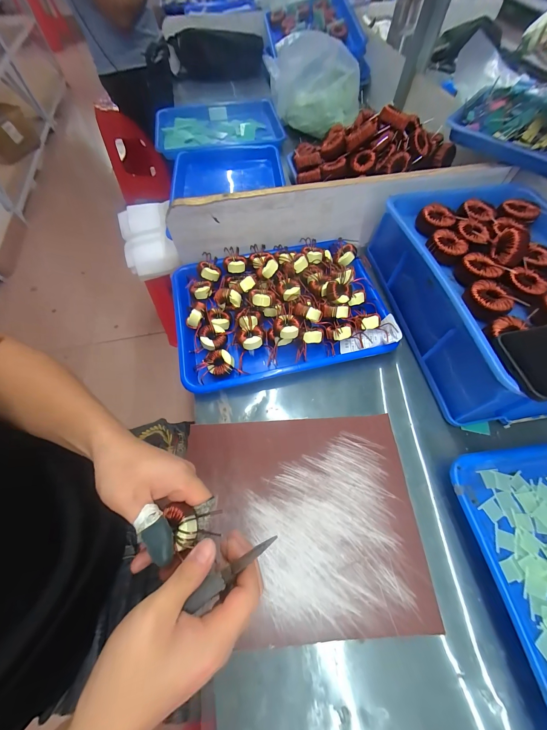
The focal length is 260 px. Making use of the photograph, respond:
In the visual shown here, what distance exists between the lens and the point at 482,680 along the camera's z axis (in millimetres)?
252

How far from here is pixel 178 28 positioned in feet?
2.427

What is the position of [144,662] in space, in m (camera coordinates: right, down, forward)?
(-0.084, 0.194, 0.172)

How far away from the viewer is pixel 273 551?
0.304 meters

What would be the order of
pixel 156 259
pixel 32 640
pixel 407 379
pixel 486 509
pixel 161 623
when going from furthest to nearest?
1. pixel 156 259
2. pixel 407 379
3. pixel 486 509
4. pixel 32 640
5. pixel 161 623

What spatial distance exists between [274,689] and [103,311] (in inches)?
59.65

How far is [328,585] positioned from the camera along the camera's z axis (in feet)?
0.949

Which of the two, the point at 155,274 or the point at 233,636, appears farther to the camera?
the point at 155,274

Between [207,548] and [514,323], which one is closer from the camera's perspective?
[207,548]

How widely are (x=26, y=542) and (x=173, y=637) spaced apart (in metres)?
0.208

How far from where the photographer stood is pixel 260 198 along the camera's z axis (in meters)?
0.405

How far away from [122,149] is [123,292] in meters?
1.184

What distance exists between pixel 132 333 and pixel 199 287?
1011 millimetres

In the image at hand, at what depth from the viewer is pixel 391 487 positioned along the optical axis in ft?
1.086

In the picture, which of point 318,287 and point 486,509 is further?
point 318,287

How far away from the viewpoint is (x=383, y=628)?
0.898ft

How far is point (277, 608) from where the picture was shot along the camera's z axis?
0.280 meters

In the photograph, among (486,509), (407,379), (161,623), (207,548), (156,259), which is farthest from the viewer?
(156,259)

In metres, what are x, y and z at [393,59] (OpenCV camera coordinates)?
(0.305, -0.774, 0.666)

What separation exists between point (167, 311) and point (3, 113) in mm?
1768

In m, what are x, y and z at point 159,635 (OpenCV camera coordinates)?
(-0.079, 0.187, 0.181)

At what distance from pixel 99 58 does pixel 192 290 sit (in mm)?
1397

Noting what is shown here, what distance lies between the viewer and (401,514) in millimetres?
318
